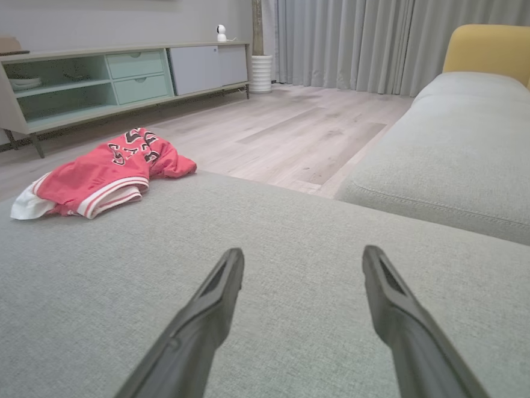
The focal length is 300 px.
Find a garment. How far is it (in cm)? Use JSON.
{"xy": [98, 182], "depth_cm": 38.5}
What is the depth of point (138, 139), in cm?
51.0
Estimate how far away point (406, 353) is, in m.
0.070
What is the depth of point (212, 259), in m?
0.294
